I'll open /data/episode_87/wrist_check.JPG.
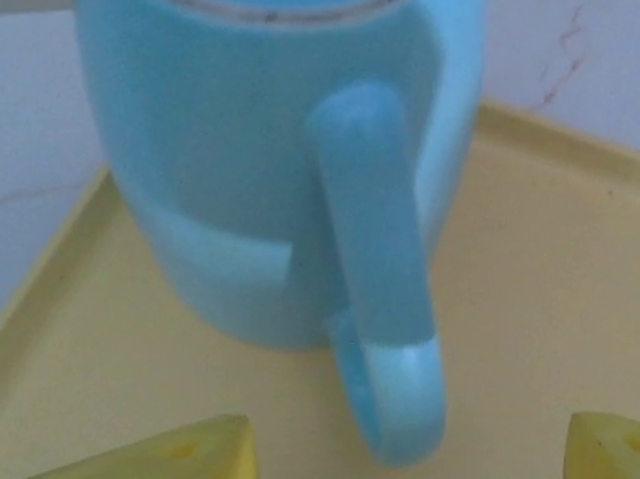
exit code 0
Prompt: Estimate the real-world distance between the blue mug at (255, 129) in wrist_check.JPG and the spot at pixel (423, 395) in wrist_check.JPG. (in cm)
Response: 5.4 centimeters.

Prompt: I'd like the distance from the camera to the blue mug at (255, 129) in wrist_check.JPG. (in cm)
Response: 9.2 centimeters.

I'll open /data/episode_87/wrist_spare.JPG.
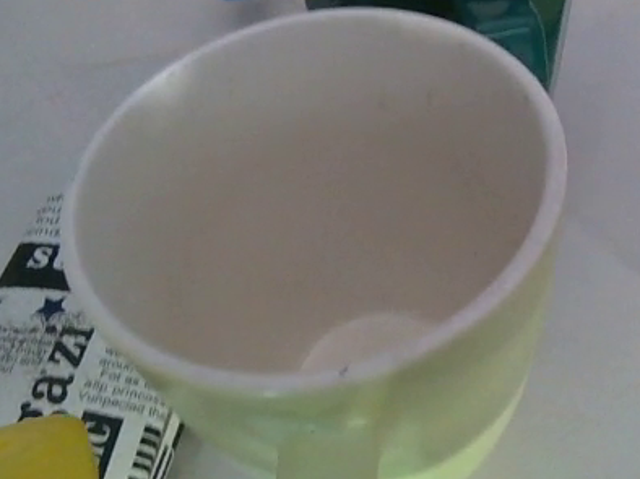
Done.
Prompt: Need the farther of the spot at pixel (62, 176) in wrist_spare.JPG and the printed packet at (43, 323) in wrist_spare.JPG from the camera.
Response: The spot at pixel (62, 176) in wrist_spare.JPG.

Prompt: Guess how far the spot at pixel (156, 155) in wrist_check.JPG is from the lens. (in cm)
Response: 10.6 centimeters.

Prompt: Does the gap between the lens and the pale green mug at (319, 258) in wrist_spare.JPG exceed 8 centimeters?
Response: Yes.

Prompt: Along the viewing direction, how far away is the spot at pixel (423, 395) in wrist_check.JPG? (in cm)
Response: 11.2 centimeters.

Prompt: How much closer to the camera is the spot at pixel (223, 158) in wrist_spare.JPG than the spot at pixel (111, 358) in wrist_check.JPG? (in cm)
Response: 2.8 centimeters.

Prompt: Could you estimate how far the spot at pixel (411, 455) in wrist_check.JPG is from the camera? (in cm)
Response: 12.3 centimeters.

